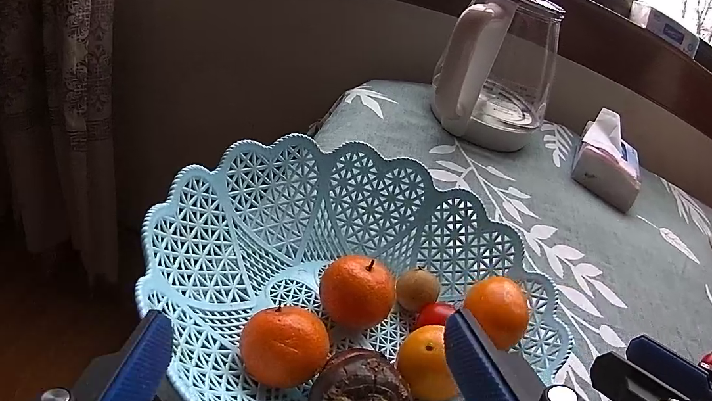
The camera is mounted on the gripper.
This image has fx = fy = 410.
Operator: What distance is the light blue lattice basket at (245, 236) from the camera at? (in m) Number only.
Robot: 0.233
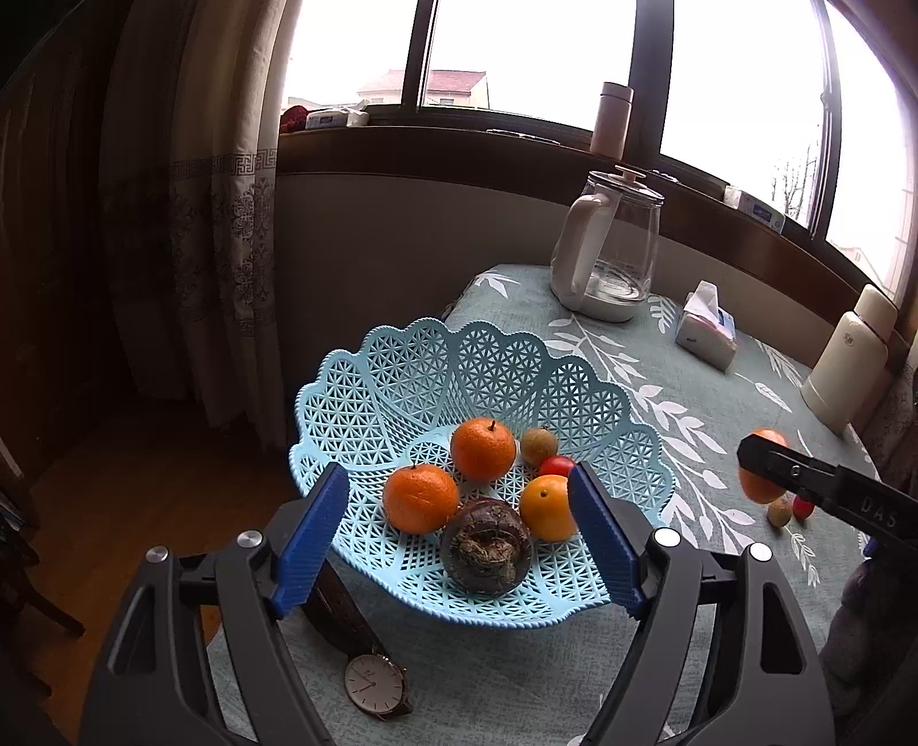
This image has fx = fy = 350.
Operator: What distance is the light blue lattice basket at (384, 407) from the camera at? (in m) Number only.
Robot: 0.232
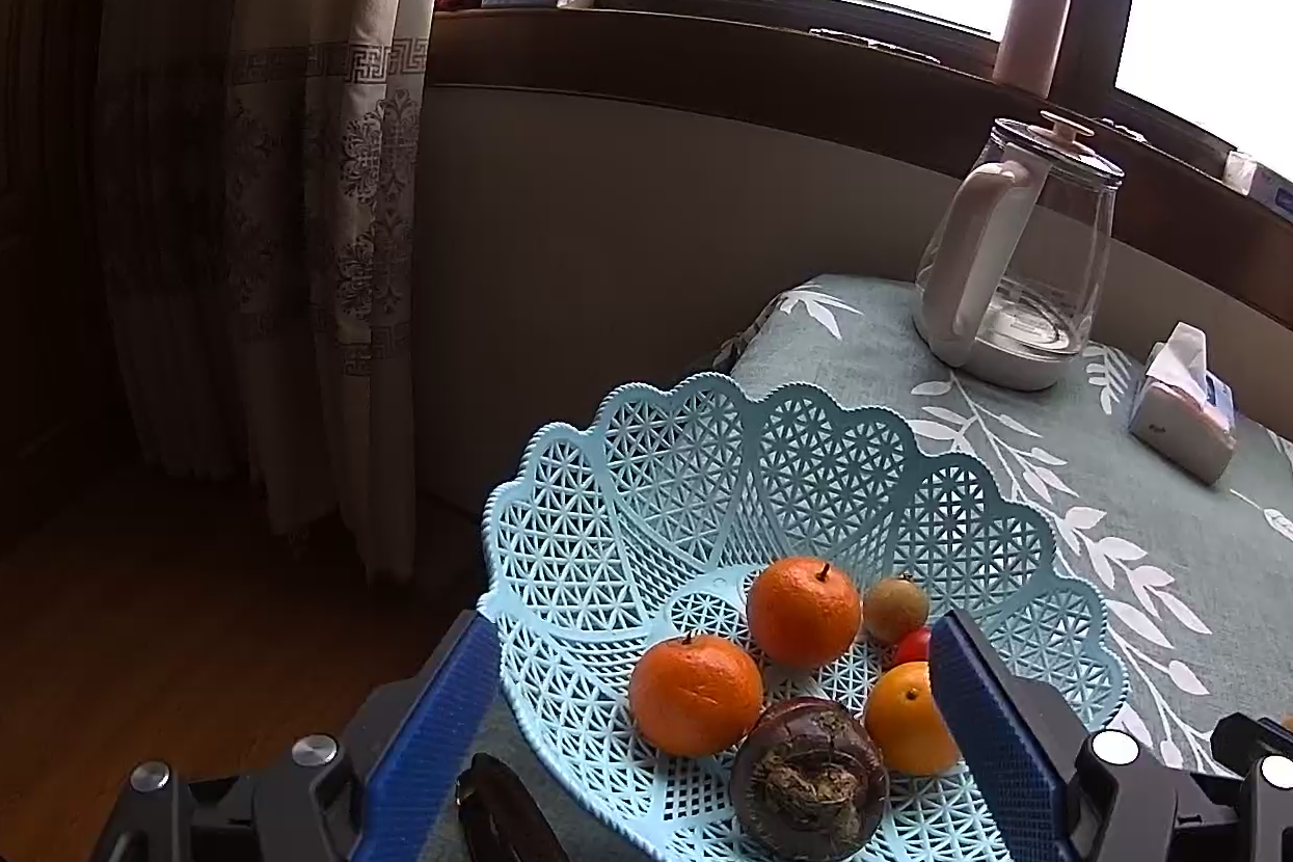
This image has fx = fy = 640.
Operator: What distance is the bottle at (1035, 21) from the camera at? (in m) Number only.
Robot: 0.488
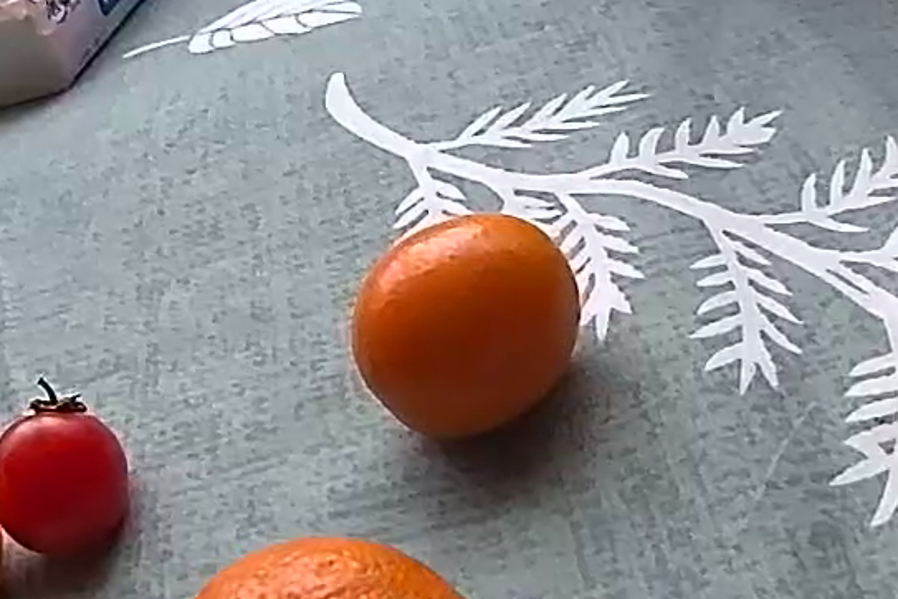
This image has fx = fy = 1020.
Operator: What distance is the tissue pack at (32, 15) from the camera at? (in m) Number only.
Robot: 0.371
